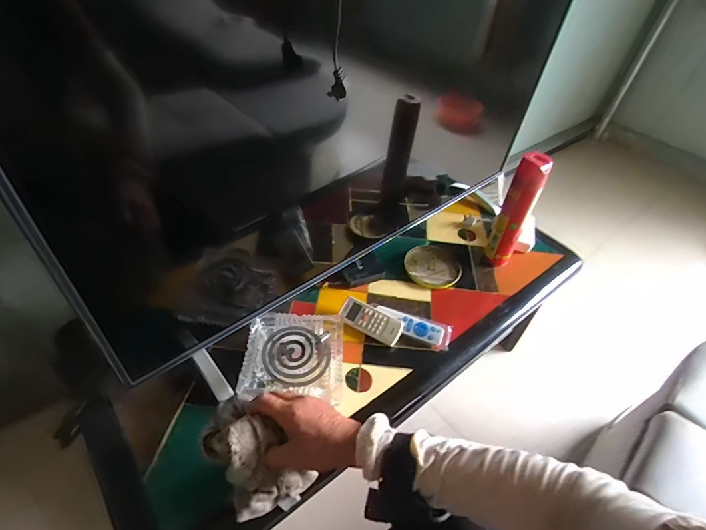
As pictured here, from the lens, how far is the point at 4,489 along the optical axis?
35.78 inches

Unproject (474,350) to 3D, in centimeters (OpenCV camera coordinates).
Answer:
(24.9, 17.5, 79.2)

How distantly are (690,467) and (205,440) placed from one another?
84.4cm

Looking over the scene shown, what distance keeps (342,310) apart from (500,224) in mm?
447

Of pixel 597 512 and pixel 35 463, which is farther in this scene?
pixel 35 463

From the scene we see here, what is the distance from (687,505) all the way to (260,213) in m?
1.381

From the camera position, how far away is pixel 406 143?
3.517 feet

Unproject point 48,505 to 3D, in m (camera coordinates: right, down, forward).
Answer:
(-0.756, 0.595, 0.960)

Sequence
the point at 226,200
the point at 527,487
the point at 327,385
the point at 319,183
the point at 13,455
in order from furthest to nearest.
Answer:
the point at 319,183 > the point at 226,200 > the point at 13,455 > the point at 327,385 > the point at 527,487

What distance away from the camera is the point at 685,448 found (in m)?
0.713

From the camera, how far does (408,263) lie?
96.2cm

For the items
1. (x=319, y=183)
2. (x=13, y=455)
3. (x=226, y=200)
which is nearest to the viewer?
(x=13, y=455)

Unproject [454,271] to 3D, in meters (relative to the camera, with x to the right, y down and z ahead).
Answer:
(0.253, 0.017, 0.960)

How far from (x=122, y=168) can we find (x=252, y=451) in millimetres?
660

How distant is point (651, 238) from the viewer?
1834mm

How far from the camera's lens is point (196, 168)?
1.357 meters

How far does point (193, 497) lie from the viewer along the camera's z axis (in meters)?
0.708

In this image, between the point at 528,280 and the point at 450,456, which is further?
the point at 528,280

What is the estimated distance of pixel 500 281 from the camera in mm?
960

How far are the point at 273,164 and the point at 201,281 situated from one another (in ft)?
2.439

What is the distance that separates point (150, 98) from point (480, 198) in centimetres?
110.3

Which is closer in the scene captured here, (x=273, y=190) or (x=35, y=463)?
(x=35, y=463)

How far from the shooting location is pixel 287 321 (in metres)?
0.764
